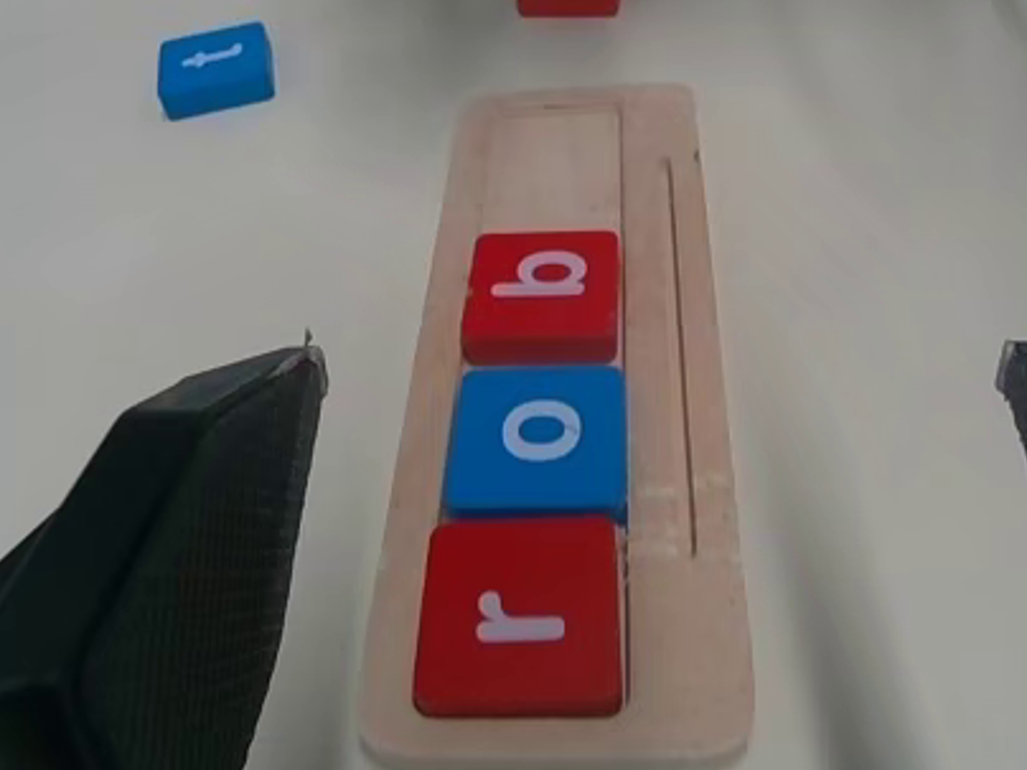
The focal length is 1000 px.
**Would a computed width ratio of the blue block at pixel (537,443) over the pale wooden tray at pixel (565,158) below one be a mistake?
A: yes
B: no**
B

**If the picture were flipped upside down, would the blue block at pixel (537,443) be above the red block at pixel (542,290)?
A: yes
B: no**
A

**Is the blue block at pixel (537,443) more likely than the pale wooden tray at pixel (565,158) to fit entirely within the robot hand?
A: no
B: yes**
B

